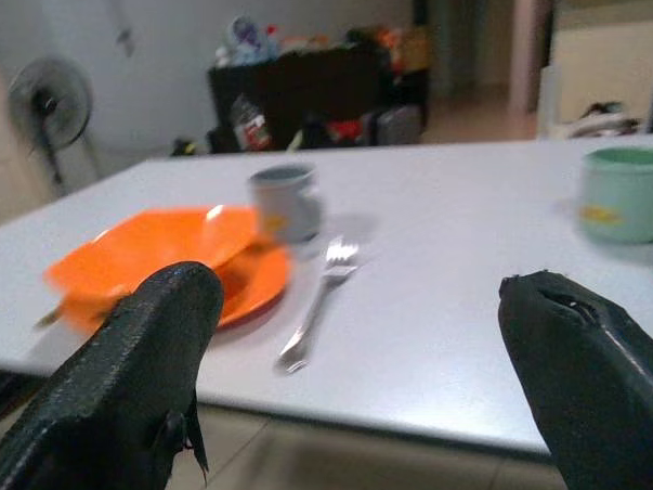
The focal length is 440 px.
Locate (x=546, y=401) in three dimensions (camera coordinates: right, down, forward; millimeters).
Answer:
(40, 28, 81)

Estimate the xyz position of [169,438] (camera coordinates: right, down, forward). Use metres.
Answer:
(-0.025, 0.031, 0.070)

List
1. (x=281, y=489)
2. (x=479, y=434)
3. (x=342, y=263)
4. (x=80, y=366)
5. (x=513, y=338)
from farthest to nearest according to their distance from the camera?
(x=281, y=489) → (x=342, y=263) → (x=479, y=434) → (x=513, y=338) → (x=80, y=366)

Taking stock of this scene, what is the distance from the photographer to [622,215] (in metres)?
0.415

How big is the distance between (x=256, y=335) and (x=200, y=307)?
28.7 centimetres

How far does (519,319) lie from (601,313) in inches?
0.69

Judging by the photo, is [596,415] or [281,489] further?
[281,489]

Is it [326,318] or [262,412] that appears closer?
[262,412]

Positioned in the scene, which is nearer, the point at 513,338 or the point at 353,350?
the point at 513,338

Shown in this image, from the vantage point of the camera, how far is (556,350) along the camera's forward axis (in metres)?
0.078

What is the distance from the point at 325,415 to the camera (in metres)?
0.285

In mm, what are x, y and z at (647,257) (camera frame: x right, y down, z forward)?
(290, 11, 404)

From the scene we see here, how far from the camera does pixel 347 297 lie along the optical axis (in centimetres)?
40.6

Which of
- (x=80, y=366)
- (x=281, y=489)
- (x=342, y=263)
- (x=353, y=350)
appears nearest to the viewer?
(x=80, y=366)

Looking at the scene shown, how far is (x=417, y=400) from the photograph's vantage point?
11.34 inches

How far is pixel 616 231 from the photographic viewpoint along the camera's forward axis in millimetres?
424

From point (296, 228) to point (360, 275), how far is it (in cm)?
10.5

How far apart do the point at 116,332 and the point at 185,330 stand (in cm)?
1.5

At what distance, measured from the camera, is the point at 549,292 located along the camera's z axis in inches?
3.24

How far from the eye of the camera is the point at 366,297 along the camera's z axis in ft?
1.325

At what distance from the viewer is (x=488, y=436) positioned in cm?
25.4

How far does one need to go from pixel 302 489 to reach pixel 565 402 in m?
1.031

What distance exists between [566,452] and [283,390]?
251mm
